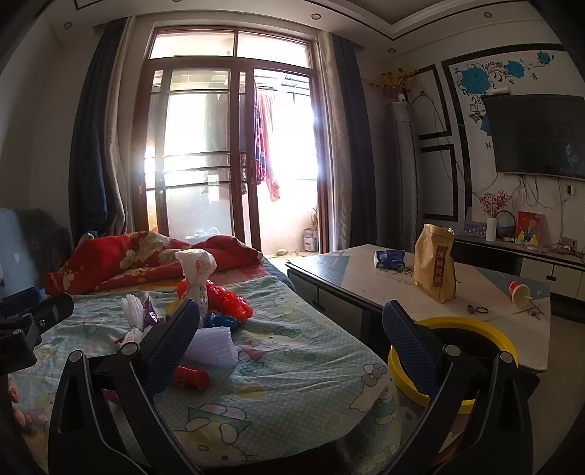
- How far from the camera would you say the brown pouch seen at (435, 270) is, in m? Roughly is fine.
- 0.64 m
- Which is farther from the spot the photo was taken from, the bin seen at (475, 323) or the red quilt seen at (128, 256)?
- the red quilt
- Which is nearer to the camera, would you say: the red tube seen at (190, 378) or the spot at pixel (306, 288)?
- the red tube seen at (190, 378)
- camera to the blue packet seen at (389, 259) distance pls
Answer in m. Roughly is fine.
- 1.05 m
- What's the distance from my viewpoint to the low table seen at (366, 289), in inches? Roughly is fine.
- 33 in
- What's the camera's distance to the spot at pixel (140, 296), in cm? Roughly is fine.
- 48 cm
